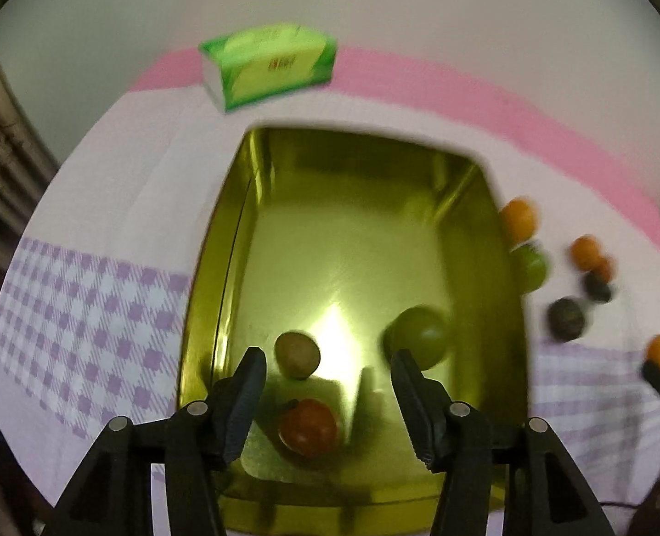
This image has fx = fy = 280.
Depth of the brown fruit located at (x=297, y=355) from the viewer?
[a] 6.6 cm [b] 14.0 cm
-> b
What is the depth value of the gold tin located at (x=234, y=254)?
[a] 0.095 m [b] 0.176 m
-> b
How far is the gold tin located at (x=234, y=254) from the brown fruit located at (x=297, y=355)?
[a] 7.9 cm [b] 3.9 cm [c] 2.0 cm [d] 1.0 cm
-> a
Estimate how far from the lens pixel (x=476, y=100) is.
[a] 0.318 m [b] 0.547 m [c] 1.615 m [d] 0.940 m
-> a
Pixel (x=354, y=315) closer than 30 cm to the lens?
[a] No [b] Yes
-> b
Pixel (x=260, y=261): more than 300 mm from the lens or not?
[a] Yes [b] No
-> b
